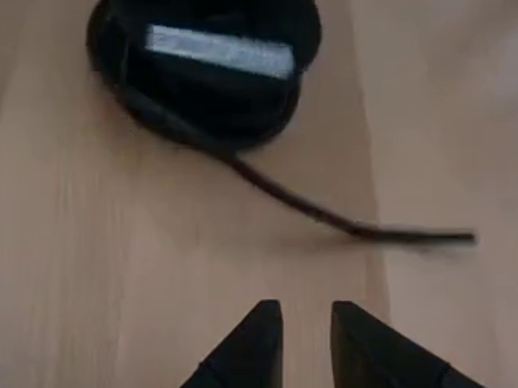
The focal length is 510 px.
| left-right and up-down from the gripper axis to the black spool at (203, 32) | 3 centimetres to the left, 6 centimetres up |
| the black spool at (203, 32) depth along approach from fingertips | 7 centimetres |
